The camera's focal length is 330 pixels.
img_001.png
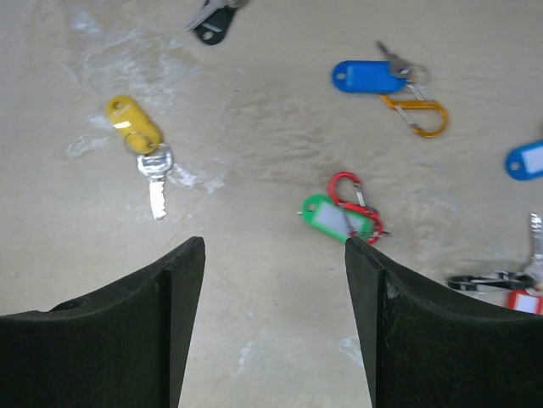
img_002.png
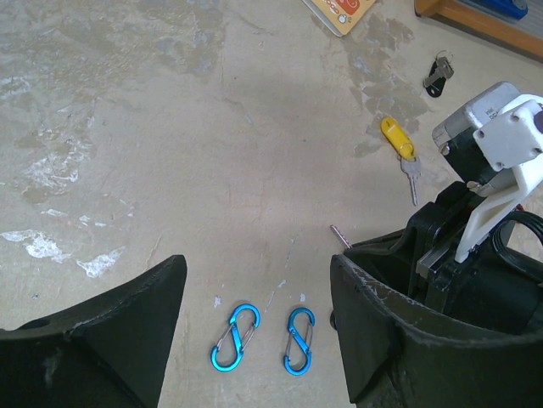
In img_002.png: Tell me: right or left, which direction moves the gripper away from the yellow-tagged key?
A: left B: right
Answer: A
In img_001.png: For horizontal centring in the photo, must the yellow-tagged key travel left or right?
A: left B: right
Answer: B
